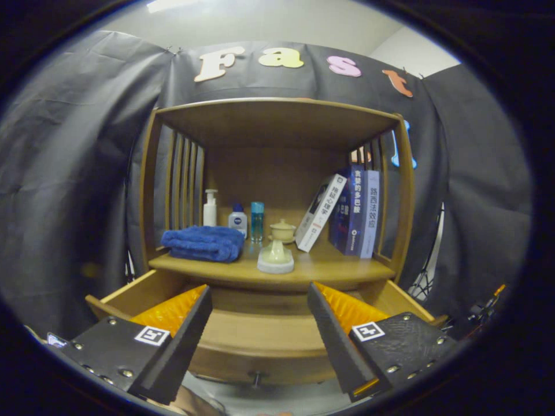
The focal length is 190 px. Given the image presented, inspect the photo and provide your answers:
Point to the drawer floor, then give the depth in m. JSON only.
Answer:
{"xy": [261, 332], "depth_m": 0.293}

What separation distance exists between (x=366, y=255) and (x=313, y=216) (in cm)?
19.3

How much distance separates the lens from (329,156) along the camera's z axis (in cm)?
66.3

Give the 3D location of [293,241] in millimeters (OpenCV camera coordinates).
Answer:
(51, 120, 579)

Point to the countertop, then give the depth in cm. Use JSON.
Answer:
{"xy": [325, 268], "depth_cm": 37.7}

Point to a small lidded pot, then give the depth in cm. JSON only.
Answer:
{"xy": [282, 231], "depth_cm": 56.2}

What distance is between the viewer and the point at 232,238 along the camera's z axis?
0.419 meters

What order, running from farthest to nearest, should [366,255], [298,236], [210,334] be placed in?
[298,236] → [366,255] → [210,334]

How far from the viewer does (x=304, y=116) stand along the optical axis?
38.5cm

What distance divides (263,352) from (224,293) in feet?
0.800

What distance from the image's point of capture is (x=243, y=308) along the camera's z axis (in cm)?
38.0

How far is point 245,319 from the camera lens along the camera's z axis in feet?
1.105

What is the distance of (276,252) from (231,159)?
462mm

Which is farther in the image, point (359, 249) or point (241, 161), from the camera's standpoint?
point (241, 161)

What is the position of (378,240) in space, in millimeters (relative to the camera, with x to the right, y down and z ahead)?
(259, 91, 424)

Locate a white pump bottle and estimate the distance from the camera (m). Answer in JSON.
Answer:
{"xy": [210, 209], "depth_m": 0.587}

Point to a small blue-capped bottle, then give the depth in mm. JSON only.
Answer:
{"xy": [237, 219], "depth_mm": 602}

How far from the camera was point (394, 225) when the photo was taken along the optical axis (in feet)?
2.390

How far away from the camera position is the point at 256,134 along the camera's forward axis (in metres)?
0.522

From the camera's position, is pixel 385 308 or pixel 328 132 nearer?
pixel 385 308

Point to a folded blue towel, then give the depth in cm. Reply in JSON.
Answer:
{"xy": [202, 242], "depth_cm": 37.8}

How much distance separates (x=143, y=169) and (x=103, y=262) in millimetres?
618

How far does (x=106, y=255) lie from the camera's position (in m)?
0.534
